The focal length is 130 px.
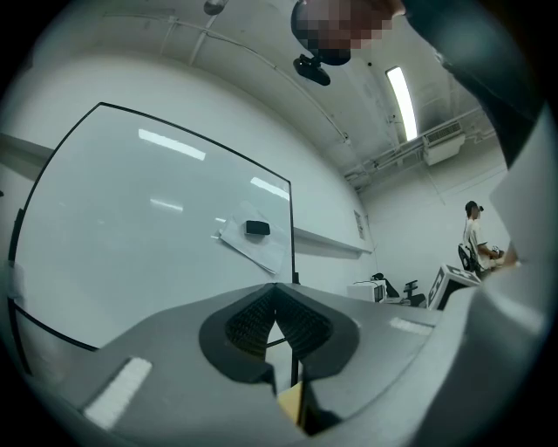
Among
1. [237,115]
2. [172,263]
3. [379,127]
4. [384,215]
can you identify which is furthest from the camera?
[384,215]

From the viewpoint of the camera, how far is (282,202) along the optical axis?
2.439ft

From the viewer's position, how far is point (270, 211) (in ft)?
2.18

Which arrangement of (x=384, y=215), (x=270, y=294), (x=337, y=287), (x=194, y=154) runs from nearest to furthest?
(x=270, y=294) → (x=194, y=154) → (x=337, y=287) → (x=384, y=215)

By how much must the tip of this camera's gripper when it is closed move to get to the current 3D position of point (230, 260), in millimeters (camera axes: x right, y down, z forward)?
(-187, 82, 346)

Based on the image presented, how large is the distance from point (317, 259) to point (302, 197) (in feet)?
2.16

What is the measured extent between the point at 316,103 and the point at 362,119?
97.1cm

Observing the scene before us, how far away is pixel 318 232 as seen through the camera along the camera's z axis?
1.22 meters

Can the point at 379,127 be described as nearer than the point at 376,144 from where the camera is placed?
Yes

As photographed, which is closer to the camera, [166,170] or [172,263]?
[172,263]

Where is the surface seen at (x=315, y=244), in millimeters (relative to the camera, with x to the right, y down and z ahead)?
(383, 220, 1378)

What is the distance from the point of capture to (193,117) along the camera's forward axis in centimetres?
68.3

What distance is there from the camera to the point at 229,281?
1.411ft

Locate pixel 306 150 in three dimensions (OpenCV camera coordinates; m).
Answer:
(0.392, -1.066, 1.757)

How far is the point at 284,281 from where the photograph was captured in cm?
58.9

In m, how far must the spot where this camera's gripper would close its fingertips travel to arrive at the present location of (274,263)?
0.48

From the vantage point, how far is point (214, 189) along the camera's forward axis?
49.6 cm

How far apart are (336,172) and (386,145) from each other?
1.34 meters

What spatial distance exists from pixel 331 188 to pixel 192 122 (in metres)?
1.85

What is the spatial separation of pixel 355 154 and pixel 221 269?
301.3 cm

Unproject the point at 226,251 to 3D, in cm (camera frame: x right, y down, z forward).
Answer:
(-19.5, 10.0, 45.6)

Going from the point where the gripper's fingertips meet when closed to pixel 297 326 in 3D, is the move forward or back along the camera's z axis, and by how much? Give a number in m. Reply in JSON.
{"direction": "back", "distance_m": 0.031}

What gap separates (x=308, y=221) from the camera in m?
1.16

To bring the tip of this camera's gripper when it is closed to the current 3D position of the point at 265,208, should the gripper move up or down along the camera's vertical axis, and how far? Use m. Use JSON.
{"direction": "up", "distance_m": 0.130}

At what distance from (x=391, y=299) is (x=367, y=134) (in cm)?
274.1

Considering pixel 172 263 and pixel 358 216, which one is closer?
pixel 172 263

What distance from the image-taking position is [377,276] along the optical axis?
7.194 ft
